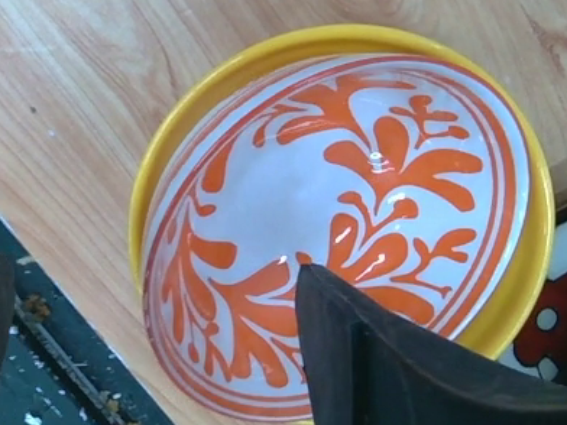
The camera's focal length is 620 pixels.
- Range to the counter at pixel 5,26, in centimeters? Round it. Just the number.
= 21
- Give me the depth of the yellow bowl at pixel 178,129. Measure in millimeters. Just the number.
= 181
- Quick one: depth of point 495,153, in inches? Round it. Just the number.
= 8
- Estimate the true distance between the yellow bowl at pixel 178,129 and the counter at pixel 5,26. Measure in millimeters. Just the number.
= 89
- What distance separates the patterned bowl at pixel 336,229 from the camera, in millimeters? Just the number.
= 216
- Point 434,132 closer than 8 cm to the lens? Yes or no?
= no
